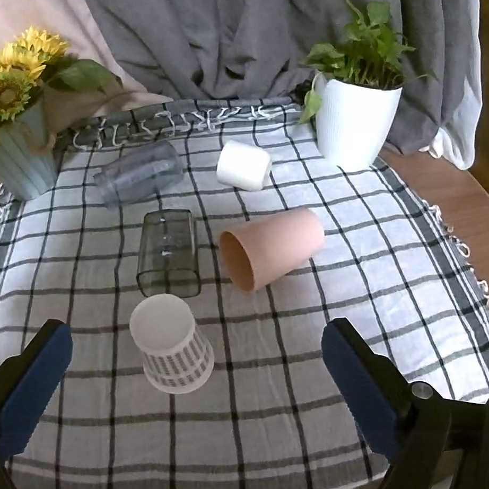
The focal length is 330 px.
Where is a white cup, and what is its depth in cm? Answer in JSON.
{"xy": [178, 352], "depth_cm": 24.1}
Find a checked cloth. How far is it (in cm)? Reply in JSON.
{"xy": [266, 436], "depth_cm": 25.3}
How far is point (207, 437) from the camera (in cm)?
25.9
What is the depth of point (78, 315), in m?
0.361
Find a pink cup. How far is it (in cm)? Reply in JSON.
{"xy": [263, 250], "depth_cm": 32.2}
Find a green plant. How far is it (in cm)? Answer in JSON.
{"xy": [369, 58], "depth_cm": 38.6}
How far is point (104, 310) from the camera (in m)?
0.364
